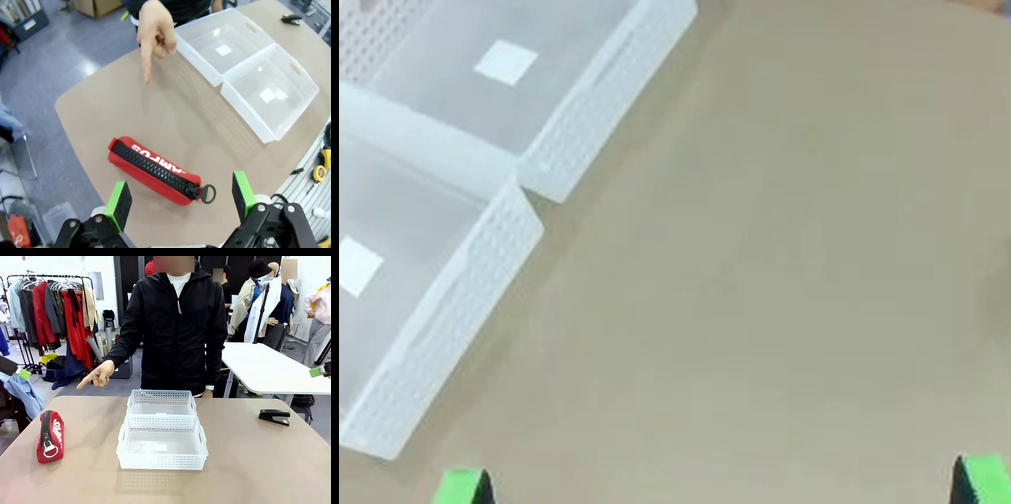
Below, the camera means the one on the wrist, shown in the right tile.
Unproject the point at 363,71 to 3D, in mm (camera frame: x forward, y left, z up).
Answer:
(721, 282, 162)

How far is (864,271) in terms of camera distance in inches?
20.13

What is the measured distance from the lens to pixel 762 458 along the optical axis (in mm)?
477

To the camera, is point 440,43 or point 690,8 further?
point 440,43

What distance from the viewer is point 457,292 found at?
1.729 feet

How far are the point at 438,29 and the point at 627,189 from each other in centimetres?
28.0

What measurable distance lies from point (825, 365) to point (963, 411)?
86 millimetres

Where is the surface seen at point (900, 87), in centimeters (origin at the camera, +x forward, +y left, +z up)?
(56.7, -15.5, 11.4)

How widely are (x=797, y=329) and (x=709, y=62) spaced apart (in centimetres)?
22.8

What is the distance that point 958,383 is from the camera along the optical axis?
46.3 centimetres

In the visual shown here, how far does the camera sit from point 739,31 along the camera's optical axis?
2.066 ft

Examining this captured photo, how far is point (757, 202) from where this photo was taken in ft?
1.826

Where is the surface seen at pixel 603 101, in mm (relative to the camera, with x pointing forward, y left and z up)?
(590, 50, 106)

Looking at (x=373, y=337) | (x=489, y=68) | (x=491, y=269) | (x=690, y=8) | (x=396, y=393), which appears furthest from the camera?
(x=489, y=68)

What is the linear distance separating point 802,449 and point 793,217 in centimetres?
15.2

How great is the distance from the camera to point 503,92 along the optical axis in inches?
26.38

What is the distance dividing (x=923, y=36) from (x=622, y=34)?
0.706ft

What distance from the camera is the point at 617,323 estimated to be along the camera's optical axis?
0.545 meters

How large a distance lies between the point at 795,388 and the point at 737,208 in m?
0.131

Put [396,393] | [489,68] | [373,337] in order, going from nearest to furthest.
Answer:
[396,393]
[373,337]
[489,68]

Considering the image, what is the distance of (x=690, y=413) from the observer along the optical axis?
502 mm

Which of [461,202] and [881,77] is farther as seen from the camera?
[461,202]

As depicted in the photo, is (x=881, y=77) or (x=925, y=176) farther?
(x=881, y=77)
